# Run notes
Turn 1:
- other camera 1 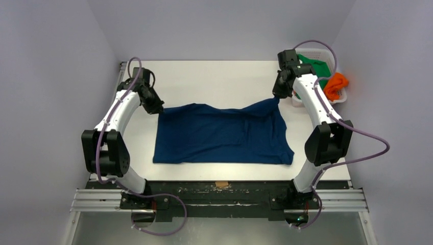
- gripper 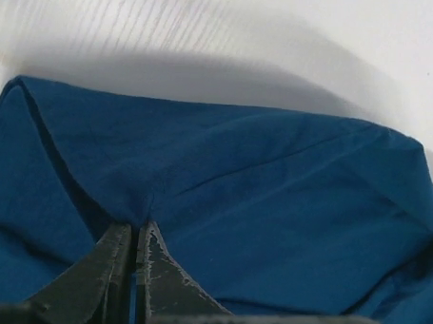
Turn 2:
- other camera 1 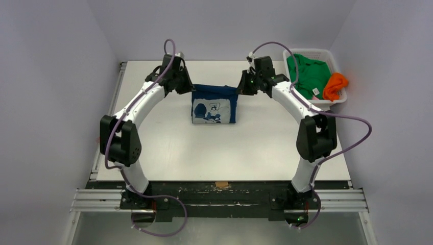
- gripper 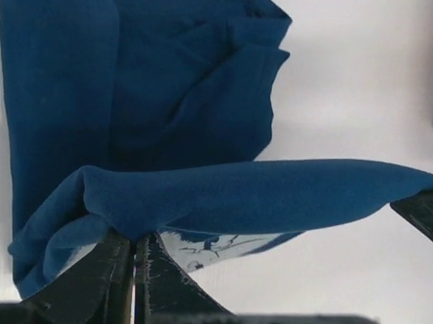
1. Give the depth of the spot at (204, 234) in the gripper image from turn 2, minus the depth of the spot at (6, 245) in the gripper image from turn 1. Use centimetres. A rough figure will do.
-7 cm
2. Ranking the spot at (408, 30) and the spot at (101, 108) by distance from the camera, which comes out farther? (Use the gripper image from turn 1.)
the spot at (408, 30)
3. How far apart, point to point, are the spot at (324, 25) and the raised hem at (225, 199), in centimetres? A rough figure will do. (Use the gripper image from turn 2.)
31 cm
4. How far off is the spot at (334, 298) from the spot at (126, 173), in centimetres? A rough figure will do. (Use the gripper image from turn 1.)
26 cm
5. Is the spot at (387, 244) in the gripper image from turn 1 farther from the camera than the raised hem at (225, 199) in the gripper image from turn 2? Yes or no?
yes
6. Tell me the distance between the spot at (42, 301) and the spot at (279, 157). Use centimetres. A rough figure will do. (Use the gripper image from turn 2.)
35 cm
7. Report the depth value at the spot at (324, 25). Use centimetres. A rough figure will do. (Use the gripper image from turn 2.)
41 cm
